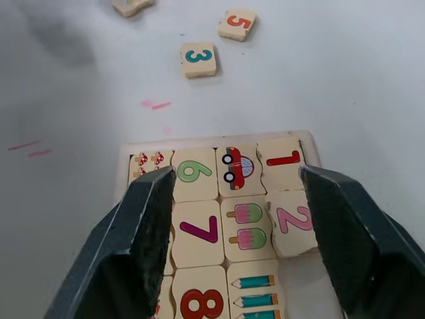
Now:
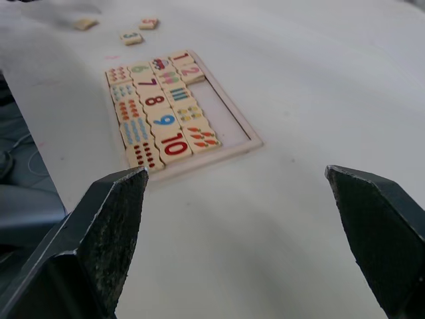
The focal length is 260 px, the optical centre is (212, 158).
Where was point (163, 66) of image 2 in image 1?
[240, 179]
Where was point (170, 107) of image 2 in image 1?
out of view
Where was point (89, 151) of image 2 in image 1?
out of view
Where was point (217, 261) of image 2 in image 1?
out of view
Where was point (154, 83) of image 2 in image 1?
[213, 235]
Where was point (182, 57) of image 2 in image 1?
[285, 162]
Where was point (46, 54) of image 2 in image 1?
[55, 65]
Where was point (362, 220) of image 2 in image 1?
on the gripper
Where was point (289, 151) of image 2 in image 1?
out of view
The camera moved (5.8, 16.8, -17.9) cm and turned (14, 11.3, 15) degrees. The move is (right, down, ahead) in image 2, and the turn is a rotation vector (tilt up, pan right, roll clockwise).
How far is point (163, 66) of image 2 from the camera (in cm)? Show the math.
Match in image 1: (240, 179)
Lens distortion: small
Without the rotation = (240, 179) rotated by (-14, -11.3, -15) degrees = (202, 243)
Disparity in y = 243 - 66 = 177 px
Pixels from centre = 243 - 158 = 85 px
Depth = (focal length * move down - pixels from centre * move ahead) / disparity = (260 * 16.8 - 85 * (-17.9)) / 177 = (4368 - (-1521.5)) / 177 = 5889.5 / 177 = 33.3 cm
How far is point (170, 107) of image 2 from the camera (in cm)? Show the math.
Match in image 1: out of view, so can't triangulate
Depth by eye ~ 27.9 cm
